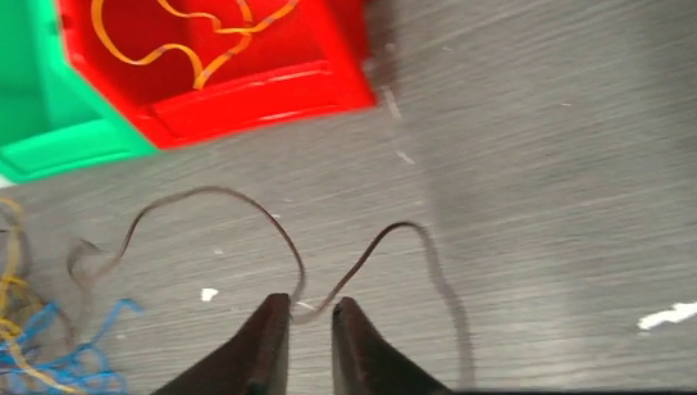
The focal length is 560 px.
(1) Say whether the spot at pixel (241, 350) is located less than 8 cm from the camera that shot this. (Y/N)
Solution: N
(2) Estimate, in the real 3D scene, the distance from the spot at pixel (167, 119) to the spot at pixel (573, 141).
Solution: around 18.3 cm
(3) Estimate the camera's range to the spot at pixel (674, 323).
Solution: around 22.7 cm
(4) Kindly provide the distance between the spot at pixel (16, 287) and the spot at pixel (33, 334).
Solution: around 3.7 cm
(5) From the camera's viewpoint, is the spot at pixel (573, 141) closer in than the spot at pixel (16, 287)? (Y/N)
Solution: Y
(6) Please tell me the depth of the spot at pixel (167, 119) as seen from the camera.
Solution: around 26.6 cm
